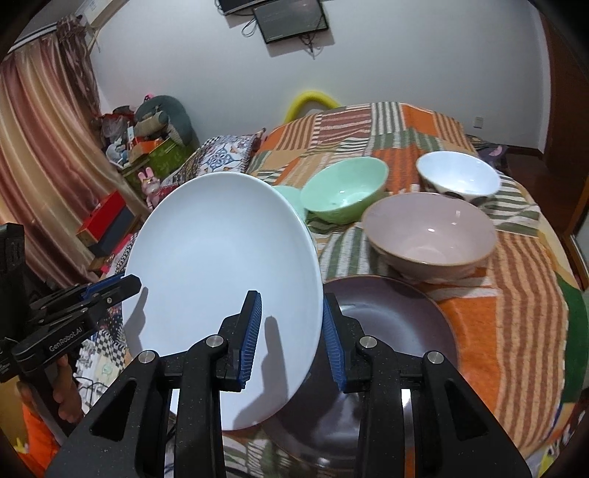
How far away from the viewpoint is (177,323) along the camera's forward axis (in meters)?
0.168

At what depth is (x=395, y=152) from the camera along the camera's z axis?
419mm

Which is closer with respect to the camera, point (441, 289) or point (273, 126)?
point (441, 289)

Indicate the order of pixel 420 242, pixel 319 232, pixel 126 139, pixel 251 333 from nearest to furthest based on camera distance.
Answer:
pixel 251 333, pixel 420 242, pixel 319 232, pixel 126 139

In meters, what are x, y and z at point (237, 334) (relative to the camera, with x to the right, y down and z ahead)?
(-0.020, 0.035, 0.084)

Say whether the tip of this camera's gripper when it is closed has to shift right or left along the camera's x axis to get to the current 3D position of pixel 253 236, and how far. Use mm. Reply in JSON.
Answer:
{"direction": "left", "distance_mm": 25}

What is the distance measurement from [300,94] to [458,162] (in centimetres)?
129.0

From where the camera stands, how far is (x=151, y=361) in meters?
0.062

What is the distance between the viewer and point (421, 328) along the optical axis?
17.0 centimetres

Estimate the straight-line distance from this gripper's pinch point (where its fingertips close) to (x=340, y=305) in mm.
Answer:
108

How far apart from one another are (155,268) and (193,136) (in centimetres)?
172.6

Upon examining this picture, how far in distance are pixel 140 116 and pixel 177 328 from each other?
1872 millimetres

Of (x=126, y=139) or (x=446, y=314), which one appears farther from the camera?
(x=126, y=139)

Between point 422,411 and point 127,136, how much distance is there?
1977 mm

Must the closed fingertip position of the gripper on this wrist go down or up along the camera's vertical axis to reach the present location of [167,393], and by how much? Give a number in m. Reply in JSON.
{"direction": "down", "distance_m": 0.018}

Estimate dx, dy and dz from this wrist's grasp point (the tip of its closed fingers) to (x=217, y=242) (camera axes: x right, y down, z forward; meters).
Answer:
(-0.055, -0.038, 0.037)

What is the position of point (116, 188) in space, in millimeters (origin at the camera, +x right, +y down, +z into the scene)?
(-1265, -416, 1296)

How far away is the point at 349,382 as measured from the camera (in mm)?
63

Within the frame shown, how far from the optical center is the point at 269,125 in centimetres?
144.6

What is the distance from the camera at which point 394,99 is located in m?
1.149

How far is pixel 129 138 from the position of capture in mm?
1243

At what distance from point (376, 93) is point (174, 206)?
150.7 centimetres

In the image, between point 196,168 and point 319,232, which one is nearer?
point 319,232

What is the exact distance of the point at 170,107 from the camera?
125.9cm

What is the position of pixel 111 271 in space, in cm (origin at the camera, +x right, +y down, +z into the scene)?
(-64.2, 9.8, 64.2)

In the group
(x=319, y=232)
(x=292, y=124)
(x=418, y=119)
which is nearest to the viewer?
(x=319, y=232)

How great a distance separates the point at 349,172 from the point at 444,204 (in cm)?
17.7
